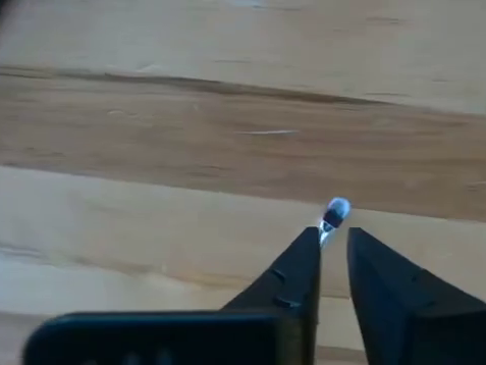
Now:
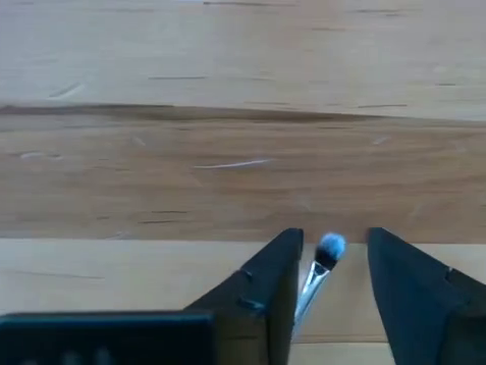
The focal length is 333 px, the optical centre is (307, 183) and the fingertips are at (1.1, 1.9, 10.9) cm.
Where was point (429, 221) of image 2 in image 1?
[419, 195]
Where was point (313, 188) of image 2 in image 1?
[326, 157]
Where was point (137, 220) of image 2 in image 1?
[186, 172]
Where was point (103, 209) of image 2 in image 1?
[162, 160]
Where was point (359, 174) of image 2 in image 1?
[364, 149]
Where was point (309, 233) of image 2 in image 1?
[320, 195]
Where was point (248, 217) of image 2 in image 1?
[271, 177]
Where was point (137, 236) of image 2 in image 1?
[185, 184]
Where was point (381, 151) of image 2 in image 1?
[384, 131]
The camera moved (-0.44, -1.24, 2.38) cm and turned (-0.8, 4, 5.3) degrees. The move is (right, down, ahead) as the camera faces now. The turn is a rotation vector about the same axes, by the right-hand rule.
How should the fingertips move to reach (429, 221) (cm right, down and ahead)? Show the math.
In image 1: (419, 195)
Lens distortion: small
Without the rotation = (419, 195) rotated by (0.8, -4, -5.3) degrees = (394, 181)
Parallax in y = 181 − 221 = -40 px
Pixels from centre = 181 − 183 = -2 px
Depth = (focal length × move down − pixels from centre × move ahead) / parallax = (333 × (-1.24) − (-2) × 2.38) / (-40) = (-412.92 − (-4.76)) / (-40) = -408.16 / (-40) = 10.2 cm
Right of the camera = (x − centre x) × depth / focal length = (429 − 307) × 10.2 / 333 = 3.7 cm
Down from the camera = (y − centre y) × depth / focal length = (221 − 183) × 10.2 / 333 = 1.2 cm
From the fingertips = (right, down, depth) − fingertips = (3.7, 1.2, 10.2) − (1.1, 1.9, 10.9) = (2.6, -0.7, -0.7) cm
Would the fingertips close on that exact spot? maybe
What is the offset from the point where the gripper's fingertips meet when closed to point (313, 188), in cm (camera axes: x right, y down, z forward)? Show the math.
In image 1: (326, 157)
Lens distortion: small
Without the rotation = (326, 157) rotated by (0.8, -4, -5.3) degrees = (300, 152)
Parallax in y = 152 − 188 = -36 px
Pixels from centre = 152 − 183 = -31 px
Depth = (focal length × move down − pixels from centre × move ahead) / parallax = (333 × (-1.24) − (-31) × 2.38) / (-36) = (-412.92 − (-73.78)) / (-36) = -339.14 / (-36) = 9.4 cm
Right of the camera = (x − centre x) × depth / focal length = (313 − 307) × 9.4 / 333 = 0.2 cm
Down from the camera = (y − centre y) × depth / focal length = (188 − 183) × 9.4 / 333 = 0.1 cm
From the fingertips = (right, down, depth) − fingertips = (0.2, 0.1, 9.4) − (1.1, 1.9, 10.9) = (-0.9, -1.8, -1.5) cm
Would the fingertips close on that exact spot? no
